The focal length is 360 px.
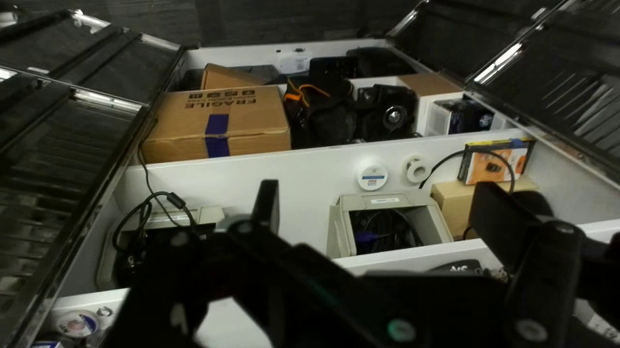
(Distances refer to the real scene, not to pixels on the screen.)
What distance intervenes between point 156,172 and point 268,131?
0.251 meters

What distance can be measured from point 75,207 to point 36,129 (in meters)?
0.243

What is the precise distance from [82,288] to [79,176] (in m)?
0.178

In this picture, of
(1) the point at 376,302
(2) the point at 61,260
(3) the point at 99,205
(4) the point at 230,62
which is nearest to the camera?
(1) the point at 376,302

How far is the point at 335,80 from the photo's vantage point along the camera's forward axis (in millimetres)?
1054

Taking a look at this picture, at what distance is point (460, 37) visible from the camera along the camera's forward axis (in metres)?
1.123

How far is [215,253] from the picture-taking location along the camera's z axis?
0.111 metres

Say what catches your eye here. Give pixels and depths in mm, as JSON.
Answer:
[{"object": "brown rectangular cardboard box", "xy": [254, 121], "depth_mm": 849}]

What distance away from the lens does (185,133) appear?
79.8 centimetres

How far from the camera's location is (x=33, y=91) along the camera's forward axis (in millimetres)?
743

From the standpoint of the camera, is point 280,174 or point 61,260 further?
point 280,174

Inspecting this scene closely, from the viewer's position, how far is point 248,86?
3.466 feet

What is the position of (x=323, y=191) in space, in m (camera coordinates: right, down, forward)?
(0.027, 0.035, 0.778)

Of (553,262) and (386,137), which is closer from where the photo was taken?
(553,262)

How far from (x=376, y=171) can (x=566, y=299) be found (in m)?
0.688

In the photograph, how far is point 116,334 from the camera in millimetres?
74

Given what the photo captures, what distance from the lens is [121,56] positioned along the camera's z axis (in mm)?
1064

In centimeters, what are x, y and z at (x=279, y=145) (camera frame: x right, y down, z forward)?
(-7.4, -6.9, 82.0)
